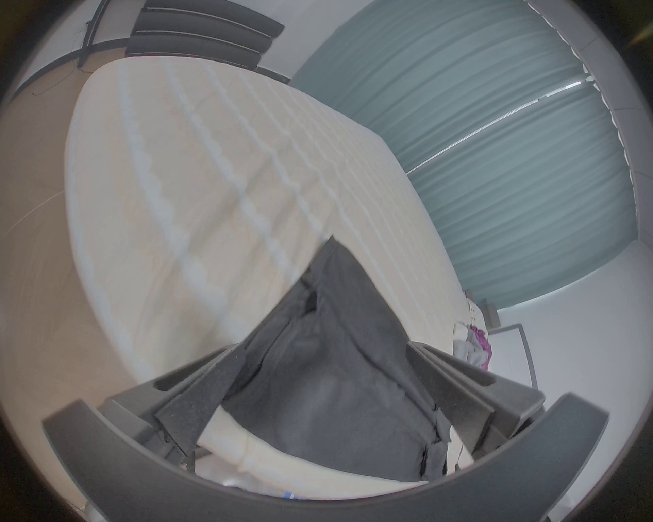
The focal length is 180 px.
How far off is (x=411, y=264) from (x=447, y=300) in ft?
1.267

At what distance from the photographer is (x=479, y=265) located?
140.7 centimetres

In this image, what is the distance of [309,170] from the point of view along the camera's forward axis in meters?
0.267

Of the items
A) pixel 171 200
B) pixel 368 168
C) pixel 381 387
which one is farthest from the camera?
pixel 368 168

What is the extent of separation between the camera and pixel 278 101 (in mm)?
296

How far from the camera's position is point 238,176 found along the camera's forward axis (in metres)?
0.166

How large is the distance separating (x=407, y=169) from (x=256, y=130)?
5.206 feet

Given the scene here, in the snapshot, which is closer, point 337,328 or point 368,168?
point 337,328

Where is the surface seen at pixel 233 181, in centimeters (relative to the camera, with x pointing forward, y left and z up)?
(15.9, 9.5, 8.3)

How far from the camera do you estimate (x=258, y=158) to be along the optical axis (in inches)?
7.71

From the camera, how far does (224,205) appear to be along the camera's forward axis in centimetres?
14.7

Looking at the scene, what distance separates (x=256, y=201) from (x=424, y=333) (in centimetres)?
43.5

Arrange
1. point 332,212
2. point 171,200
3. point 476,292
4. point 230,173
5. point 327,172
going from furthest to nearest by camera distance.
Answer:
point 476,292 → point 327,172 → point 332,212 → point 230,173 → point 171,200

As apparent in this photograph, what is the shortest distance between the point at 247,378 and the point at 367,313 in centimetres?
16.4

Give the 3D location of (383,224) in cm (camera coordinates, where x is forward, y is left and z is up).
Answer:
(40.3, -13.6, 8.7)

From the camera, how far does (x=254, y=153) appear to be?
0.640 feet

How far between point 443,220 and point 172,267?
1.826m

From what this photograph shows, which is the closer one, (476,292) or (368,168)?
(368,168)

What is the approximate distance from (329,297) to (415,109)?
1.841 meters

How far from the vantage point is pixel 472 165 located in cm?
109.7

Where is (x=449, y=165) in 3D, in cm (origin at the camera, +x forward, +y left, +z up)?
(120.0, -105.5, 82.0)

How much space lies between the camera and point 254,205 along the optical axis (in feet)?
0.564

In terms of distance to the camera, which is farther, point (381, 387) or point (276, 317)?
point (381, 387)
